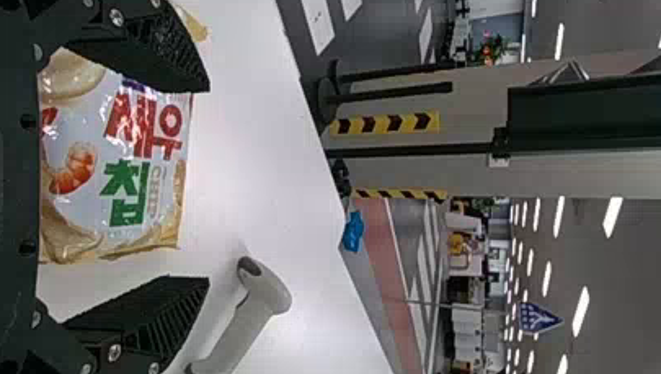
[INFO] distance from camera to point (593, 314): 5.70 m
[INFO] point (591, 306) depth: 5.75 m
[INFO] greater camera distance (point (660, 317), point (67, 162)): point (660, 317)
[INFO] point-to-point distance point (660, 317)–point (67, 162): 5.43 m
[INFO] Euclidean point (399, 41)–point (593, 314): 5.38 m
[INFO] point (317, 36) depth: 2.47 m
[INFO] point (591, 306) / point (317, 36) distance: 6.28 m
